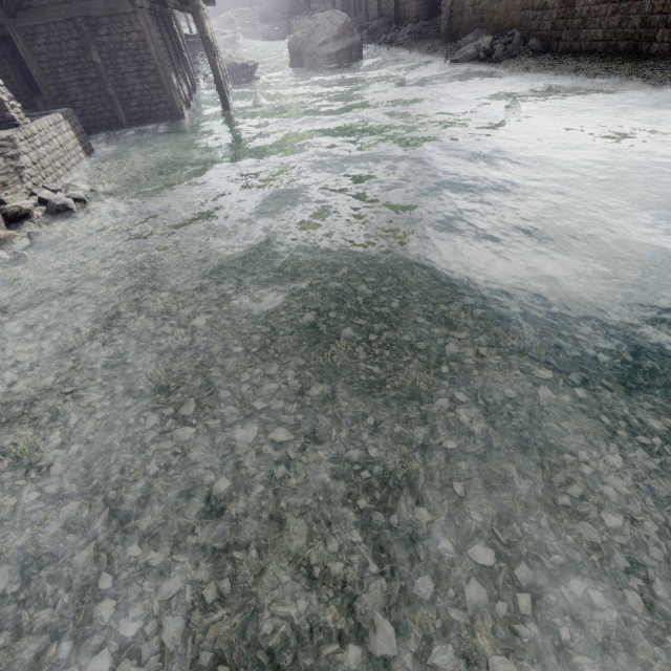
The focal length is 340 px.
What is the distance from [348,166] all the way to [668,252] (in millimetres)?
8606

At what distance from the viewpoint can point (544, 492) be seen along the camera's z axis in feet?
11.3

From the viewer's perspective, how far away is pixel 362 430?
160 inches

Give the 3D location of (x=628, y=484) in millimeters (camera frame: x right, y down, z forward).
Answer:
(2996, 1527, 3430)

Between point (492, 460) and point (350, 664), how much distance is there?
2278 millimetres

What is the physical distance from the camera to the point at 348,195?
31.3 feet

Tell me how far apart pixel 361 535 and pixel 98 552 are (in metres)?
2.55

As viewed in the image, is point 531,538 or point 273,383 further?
point 273,383

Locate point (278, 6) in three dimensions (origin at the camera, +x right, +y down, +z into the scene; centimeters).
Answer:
(-1081, -6218, 6347)

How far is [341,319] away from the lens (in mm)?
5617

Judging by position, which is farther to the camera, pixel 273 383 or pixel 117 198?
pixel 117 198

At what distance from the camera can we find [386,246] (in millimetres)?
7184

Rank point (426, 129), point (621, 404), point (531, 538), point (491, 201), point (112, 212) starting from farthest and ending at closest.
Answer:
point (426, 129) > point (112, 212) > point (491, 201) > point (621, 404) > point (531, 538)

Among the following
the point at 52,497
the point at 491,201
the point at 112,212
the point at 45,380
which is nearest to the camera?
the point at 52,497

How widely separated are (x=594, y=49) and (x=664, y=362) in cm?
1957

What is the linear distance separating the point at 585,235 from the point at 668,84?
1109 centimetres

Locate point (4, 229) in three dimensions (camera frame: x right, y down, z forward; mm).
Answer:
(-7876, -2534, 7988)

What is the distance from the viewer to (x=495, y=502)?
11.1ft

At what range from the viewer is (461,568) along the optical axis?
9.84ft

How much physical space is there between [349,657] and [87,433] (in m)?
3.81

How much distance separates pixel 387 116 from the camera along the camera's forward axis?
15992mm

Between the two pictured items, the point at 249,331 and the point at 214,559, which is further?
the point at 249,331

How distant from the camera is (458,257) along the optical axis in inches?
264
